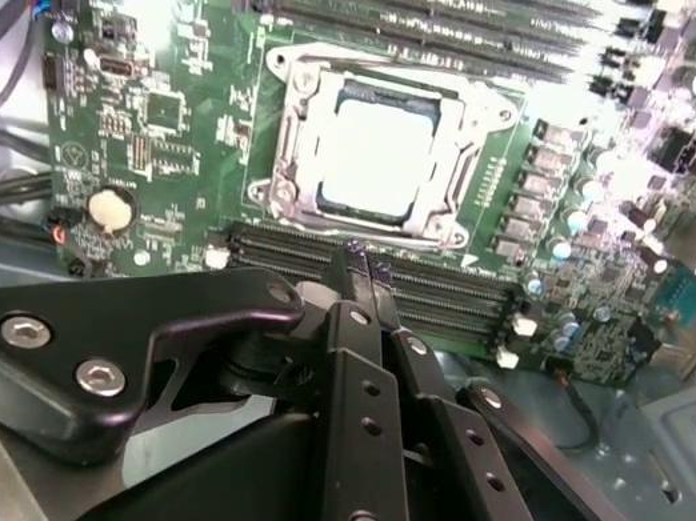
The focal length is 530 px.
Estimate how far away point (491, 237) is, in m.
0.24
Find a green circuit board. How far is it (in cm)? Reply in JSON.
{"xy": [175, 127], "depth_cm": 22.8}
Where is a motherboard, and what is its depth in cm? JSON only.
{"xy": [527, 159], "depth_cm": 22.2}
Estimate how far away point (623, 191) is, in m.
0.23
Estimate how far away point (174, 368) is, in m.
0.09
